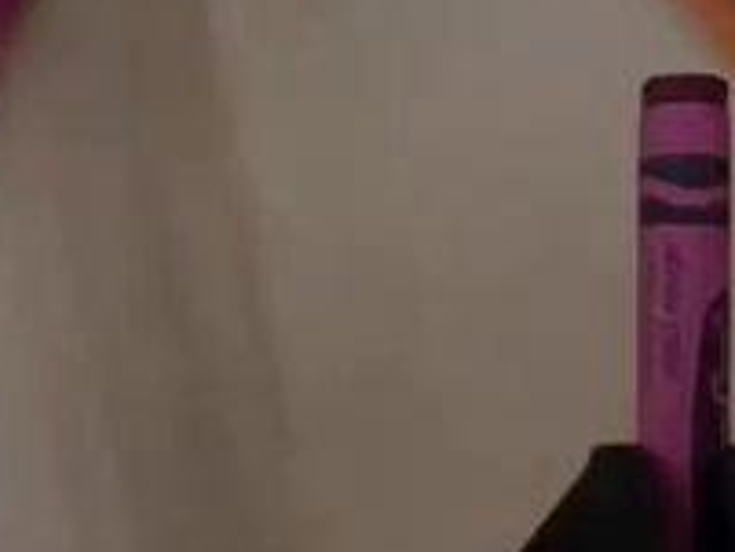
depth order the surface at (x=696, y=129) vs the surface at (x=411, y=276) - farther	the surface at (x=411, y=276)
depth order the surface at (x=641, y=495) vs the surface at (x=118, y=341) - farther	the surface at (x=118, y=341)
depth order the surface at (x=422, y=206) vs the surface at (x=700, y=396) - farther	the surface at (x=422, y=206)
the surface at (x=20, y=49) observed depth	6.8 inches
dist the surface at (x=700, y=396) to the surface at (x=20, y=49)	4.6 inches
